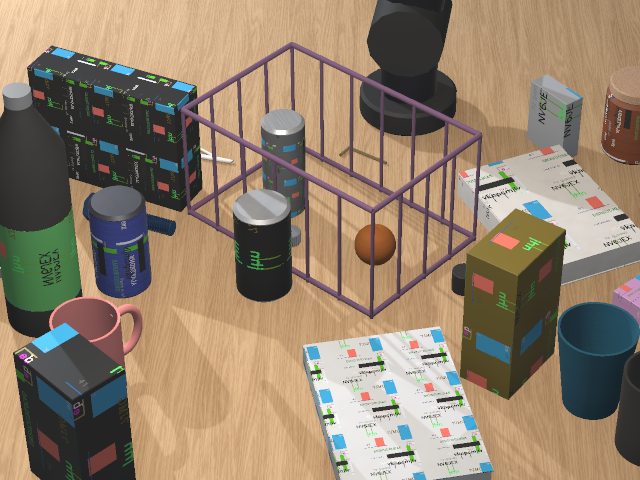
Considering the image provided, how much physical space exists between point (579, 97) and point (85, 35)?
2.395 ft

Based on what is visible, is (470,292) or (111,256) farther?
(111,256)

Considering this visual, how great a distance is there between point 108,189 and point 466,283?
0.443 meters

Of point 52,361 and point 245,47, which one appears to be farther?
point 245,47

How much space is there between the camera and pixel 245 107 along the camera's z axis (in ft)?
8.026

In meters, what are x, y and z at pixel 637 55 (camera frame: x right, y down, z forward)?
(0.442, -0.257, 2.539)

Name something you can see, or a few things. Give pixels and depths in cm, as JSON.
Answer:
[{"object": "box", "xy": [119, 124], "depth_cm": 222.7}]

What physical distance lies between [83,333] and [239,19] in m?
0.748

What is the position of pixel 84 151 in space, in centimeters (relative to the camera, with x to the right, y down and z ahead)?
(-29.5, -11.1, 228.3)

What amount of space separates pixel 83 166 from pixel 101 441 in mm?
566

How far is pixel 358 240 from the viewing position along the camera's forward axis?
2.161 m

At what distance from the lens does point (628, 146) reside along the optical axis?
2.315 m

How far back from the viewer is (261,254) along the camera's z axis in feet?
6.830

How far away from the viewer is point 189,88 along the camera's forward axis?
2.203m

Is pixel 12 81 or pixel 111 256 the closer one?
pixel 111 256

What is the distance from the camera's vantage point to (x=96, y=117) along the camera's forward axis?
7.343 feet

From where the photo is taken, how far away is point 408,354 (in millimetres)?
2021

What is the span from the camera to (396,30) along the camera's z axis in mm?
2302
